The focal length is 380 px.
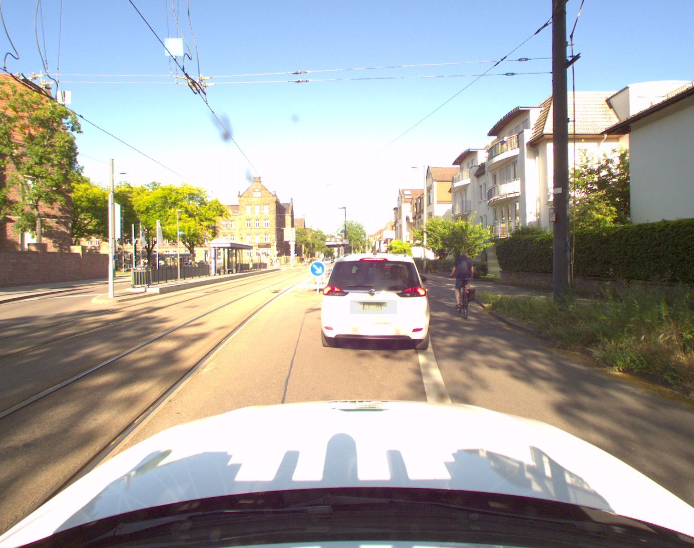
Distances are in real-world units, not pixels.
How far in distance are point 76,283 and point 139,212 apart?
30212 mm

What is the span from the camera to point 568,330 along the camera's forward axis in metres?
6.44

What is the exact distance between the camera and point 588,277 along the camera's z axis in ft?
40.4

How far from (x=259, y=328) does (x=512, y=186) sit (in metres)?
22.7

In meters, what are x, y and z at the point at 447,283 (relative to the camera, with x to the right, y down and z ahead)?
(5.99, 0.52, 22.55)

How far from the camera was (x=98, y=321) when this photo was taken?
1029cm

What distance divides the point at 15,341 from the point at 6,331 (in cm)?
163

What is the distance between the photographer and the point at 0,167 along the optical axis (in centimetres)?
3056

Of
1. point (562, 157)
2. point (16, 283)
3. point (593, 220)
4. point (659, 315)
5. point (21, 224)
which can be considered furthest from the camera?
point (21, 224)

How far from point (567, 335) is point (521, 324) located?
2.05 m

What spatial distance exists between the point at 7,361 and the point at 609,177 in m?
23.6

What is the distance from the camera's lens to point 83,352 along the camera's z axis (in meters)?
6.71

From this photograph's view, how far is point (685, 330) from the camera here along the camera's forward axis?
4.89 metres

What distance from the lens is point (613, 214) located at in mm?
16593

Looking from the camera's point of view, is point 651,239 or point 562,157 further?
point 651,239

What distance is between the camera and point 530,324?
7.83 meters

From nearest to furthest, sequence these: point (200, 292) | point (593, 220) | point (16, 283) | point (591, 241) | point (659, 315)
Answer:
1. point (659, 315)
2. point (591, 241)
3. point (593, 220)
4. point (200, 292)
5. point (16, 283)

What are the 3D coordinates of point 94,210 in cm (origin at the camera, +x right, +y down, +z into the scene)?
(-3578, -904, 5416)

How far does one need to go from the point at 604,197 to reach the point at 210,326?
18.0 m

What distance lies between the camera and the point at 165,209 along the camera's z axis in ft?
177

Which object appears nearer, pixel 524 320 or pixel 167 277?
pixel 524 320

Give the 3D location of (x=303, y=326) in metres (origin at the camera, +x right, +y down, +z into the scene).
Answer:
(-0.97, 1.15, 8.66)

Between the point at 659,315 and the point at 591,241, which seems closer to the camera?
the point at 659,315
